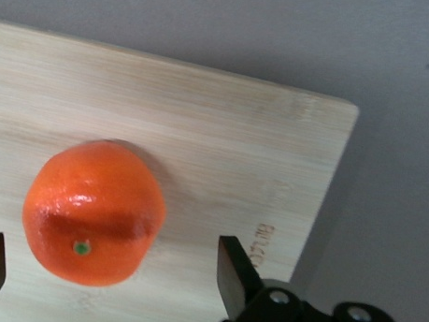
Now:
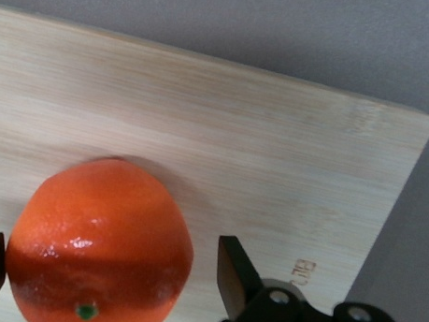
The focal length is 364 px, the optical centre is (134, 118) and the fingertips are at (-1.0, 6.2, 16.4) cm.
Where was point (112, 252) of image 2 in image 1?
[100, 204]
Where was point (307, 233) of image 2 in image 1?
[264, 201]
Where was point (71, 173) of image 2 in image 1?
[71, 150]
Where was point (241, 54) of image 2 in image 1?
[208, 59]
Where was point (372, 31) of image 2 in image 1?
[310, 40]
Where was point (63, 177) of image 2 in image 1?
[64, 153]
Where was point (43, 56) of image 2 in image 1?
[54, 63]
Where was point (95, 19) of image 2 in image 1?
[94, 34]
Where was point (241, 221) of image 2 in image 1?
[211, 192]
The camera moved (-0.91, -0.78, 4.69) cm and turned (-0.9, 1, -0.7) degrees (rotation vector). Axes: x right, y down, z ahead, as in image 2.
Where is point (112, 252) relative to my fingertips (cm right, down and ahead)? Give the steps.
Same point in image 1: (100, 204)
Lens distortion: small
Without the rotation = (100, 204) rotated by (0.9, -1, 0.7) degrees = (93, 198)
Parallax in y = 198 − 252 = -54 px
Pixels from centre = 198 − 118 = 80 px
Depth = (focal length × move down − pixels from centre × move ahead) / parallax = (364 × (-0.78) − 80 × 4.69) / (-54) = (-283.92 − 375.2) / (-54) = -659.12 / (-54) = 12.2 cm
Right of the camera = (x − centre x) × depth / focal length = (112 − 134) × 12.2 / 364 = -0.7 cm
Down from the camera = (y − centre y) × depth / focal length = (252 − 118) × 12.2 / 364 = 4.5 cm
From the fingertips = (right, down, depth) − fingertips = (-0.7, 4.5, 12.2) − (-1.0, 6.2, 16.4) = (0.3, -1.7, -4.2) cm
If I closed now, would that point be between the fingertips? no
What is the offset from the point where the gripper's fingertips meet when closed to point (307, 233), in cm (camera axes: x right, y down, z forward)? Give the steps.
Same point in image 1: (264, 201)
Lens distortion: small
Without the rotation = (264, 201) rotated by (0.9, -1, 0.7) degrees = (255, 196)
Parallax in x = 255 − 307 = -52 px
Pixels from centre = 255 − 134 = 121 px
Depth = (focal length × move right − pixels from centre × move ahead) / parallax = (364 × (-0.91) − 121 × 4.69) / (-52) = (-331.24 − 567.49) / (-52) = -898.73 / (-52) = 17.3 cm
Right of the camera = (x − centre x) × depth / focal length = (307 − 134) × 17.3 / 364 = 8.2 cm
Down from the camera = (y − centre y) × depth / focal length = (233 − 118) × 17.3 / 364 = 5.5 cm
From the fingertips = (right, down, depth) − fingertips = (8.2, 5.5, 17.3) − (-1.0, 6.2, 16.4) = (9.2, -0.7, 0.9) cm
If I closed now, would that point be between the fingertips? no
